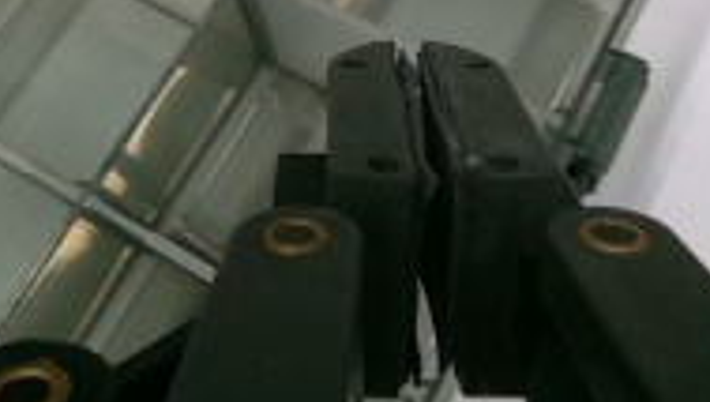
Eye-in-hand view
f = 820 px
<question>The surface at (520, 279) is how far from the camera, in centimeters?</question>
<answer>8.1cm</answer>
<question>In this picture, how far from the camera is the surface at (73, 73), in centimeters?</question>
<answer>18.5cm</answer>
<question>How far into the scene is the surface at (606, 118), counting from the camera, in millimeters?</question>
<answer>142mm</answer>
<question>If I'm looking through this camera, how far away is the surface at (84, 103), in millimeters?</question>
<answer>183mm</answer>
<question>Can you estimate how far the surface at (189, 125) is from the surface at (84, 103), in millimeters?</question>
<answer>38mm</answer>
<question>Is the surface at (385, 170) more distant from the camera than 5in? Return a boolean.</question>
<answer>false</answer>
